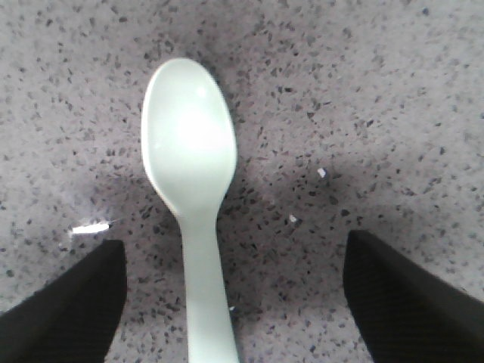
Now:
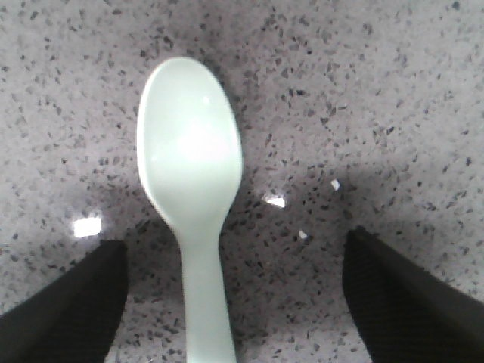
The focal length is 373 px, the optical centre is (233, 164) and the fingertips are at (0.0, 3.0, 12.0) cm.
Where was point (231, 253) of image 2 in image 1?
[227, 236]
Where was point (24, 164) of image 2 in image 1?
[38, 155]
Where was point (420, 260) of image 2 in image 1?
[401, 241]
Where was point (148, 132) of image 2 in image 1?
[151, 126]
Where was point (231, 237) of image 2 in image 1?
[227, 221]
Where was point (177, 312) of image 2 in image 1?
[178, 291]
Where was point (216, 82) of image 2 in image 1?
[212, 80]
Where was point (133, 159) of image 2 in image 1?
[137, 151]
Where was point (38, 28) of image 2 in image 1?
[52, 34]
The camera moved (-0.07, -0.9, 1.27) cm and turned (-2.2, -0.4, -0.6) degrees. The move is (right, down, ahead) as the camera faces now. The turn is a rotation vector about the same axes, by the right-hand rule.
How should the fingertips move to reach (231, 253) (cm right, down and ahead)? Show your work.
Match in image 1: (227, 236)
Lens distortion: small
Without the rotation = (227, 236) rotated by (2.2, 0.4, 0.6) degrees = (229, 221)
Disparity in y = 221 - 253 = -32 px
Pixels from centre = 221 - 164 = 57 px
Depth = (focal length * move down - pixels from centre * move ahead) / disparity = (373 * (-0.9) - 57 * 1.27) / (-32) = (-335.7 - 72.39) / (-32) = -408.09 / (-32) = 12.8 cm
Right of the camera = (x - centre x) * depth / focal length = (231 - 233) * 12.8 / 373 = -0.1 cm
Down from the camera = (y - centre y) * depth / focal length = (253 - 164) * 12.8 / 373 = 3.1 cm
Offset = (right, down, depth) - fingertips = (-0.1, 3.1, 12.8) - (0.0, 3.0, 12.0) = (-0.1, 0.1, 0.8) cm
Between the fingers? maybe
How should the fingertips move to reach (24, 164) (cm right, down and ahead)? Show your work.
Match in image 1: (38, 155)
Lens distortion: small
Without the rotation = (38, 155) rotated by (2.2, 0.4, 0.6) degrees = (41, 139)
Disparity in y = 139 - 164 = -25 px
Pixels from centre = 139 - 164 = -25 px
Depth = (focal length * move down - pixels from centre * move ahead) / disparity = (373 * (-0.9) - (-25) * 1.27) / (-25) = (-335.7 - (-31.75)) / (-25) = -303.95 / (-25) = 12.2 cm
Right of the camera = (x - centre x) * depth / focal length = (24 - 233) * 12.2 / 373 = -6.8 cm
Down from the camera = (y - centre y) * depth / focal length = (164 - 164) * 12.2 / 373 = 0.0 cm
Offset = (right, down, depth) - fingertips = (-6.8, 0.0, 12.2) - (0.0, 3.0, 12.0) = (-6.8, -3.0, 0.2) cm
Between the fingers? no
